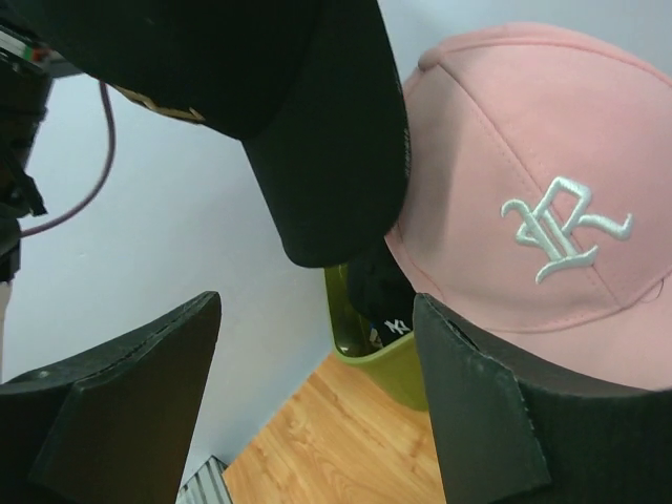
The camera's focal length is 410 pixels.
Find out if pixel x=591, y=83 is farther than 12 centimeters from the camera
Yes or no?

yes

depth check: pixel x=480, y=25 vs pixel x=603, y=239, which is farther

pixel x=480, y=25

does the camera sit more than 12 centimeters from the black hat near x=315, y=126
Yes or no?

yes

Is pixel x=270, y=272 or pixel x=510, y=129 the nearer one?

pixel x=510, y=129

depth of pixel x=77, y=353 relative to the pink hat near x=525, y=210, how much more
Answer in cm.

53.3 centimeters

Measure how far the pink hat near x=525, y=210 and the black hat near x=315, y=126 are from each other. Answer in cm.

9.8 centimeters

